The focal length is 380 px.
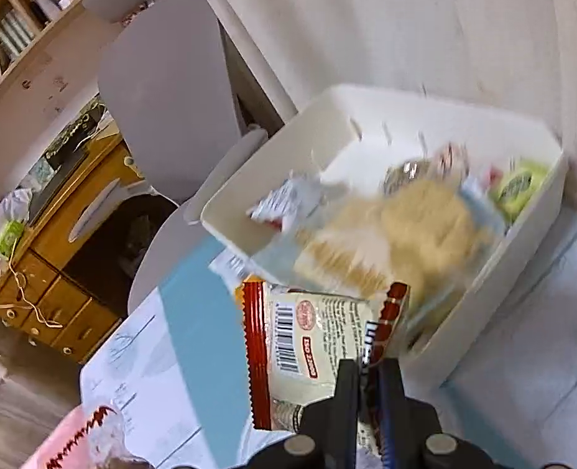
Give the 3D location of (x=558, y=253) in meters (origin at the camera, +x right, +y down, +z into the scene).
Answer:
(0.230, 0.012, 0.270)

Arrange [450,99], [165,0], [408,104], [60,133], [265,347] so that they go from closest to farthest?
[265,347], [450,99], [408,104], [165,0], [60,133]

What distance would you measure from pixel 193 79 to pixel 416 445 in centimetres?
82.0

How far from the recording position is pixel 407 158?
1.444ft

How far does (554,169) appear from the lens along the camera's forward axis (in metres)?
0.23

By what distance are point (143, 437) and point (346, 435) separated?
42.2 cm

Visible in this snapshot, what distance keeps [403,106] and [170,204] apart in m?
1.44

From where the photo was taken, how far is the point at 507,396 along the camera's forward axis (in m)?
0.23

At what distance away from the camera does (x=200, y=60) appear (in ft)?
2.37

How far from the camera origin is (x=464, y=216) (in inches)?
10.08

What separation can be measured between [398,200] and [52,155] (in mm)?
1501

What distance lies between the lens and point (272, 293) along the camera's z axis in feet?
0.47

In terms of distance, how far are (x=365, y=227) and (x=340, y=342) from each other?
0.18 metres

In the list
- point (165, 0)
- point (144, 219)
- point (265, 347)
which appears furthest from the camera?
point (144, 219)

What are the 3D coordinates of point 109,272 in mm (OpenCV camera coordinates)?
(-762, 137, 1481)

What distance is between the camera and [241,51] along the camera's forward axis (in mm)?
619

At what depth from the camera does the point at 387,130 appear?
45.8 centimetres

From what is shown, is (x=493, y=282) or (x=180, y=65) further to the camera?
(x=180, y=65)

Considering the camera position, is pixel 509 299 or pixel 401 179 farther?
pixel 401 179

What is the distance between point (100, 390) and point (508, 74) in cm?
63.8

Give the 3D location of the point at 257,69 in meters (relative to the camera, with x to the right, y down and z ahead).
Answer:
(-0.065, -0.291, 0.638)

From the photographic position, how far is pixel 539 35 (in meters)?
0.19

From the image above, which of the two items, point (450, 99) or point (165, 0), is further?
point (165, 0)
